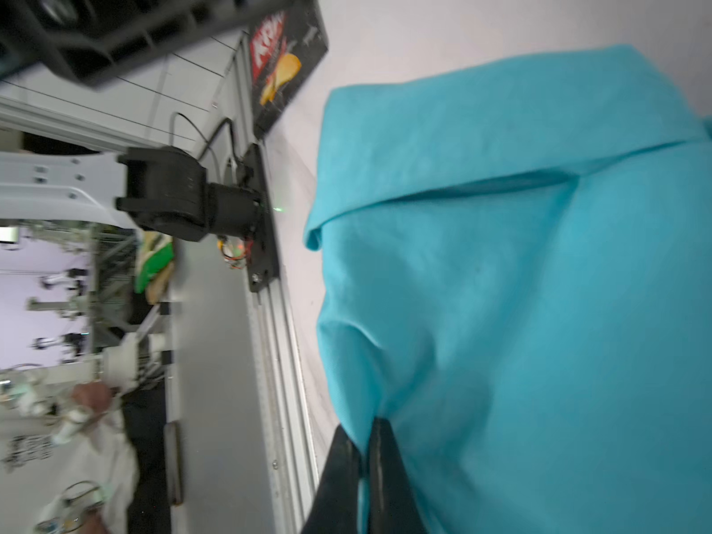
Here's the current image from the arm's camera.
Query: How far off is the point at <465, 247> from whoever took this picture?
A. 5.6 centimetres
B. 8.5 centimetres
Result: B
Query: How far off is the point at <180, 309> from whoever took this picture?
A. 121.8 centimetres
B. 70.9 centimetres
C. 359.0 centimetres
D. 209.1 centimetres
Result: B
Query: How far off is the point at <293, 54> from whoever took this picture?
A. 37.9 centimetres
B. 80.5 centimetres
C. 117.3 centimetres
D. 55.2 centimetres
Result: A
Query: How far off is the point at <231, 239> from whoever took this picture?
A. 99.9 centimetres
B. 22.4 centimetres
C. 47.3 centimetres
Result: C
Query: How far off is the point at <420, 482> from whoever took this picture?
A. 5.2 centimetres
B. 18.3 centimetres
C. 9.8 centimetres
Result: C
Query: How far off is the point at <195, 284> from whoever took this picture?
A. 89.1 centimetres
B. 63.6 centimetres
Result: B
